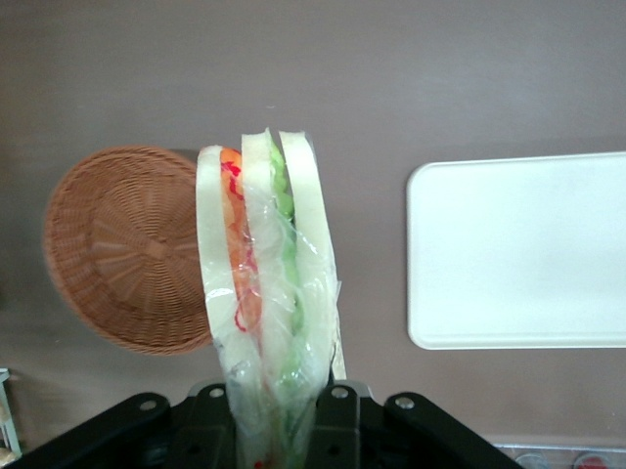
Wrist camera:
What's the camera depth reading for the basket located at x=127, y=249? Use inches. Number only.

21.7

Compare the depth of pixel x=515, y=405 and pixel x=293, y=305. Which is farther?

pixel x=515, y=405

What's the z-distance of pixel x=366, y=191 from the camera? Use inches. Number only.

20.1

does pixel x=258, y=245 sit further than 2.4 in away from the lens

yes

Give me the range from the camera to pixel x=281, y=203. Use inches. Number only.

5.5

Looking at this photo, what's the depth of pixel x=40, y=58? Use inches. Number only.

20.1

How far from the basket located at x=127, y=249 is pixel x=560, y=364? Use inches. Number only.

25.6

